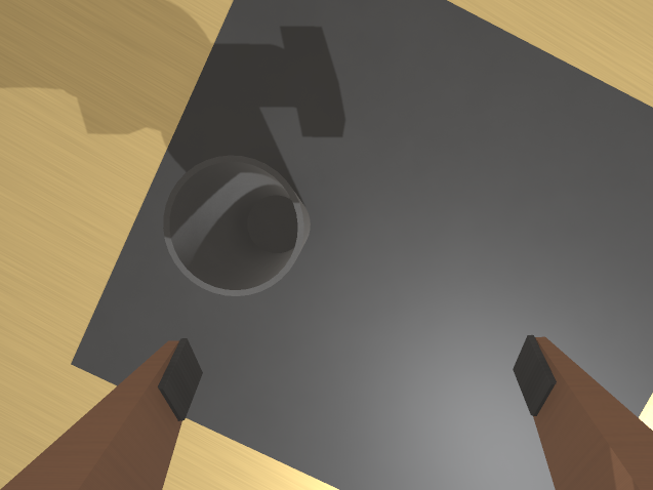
| the cup near (235, 226) camera range (inches) | 9.7 |
| point (496, 486) camera range (inches) | 10.3 |
| point (475, 358) camera range (inches) | 10.1 |
| point (67, 336) camera range (inches) | 11.5 |
| point (138, 284) camera range (inches) | 11.1 |
| point (234, 5) camera range (inches) | 10.2 |
| which farther point (207, 172) or point (466, 477) | point (466, 477) |
| true distance point (496, 486) to the cup near (235, 226) (inches) | 10.9 |
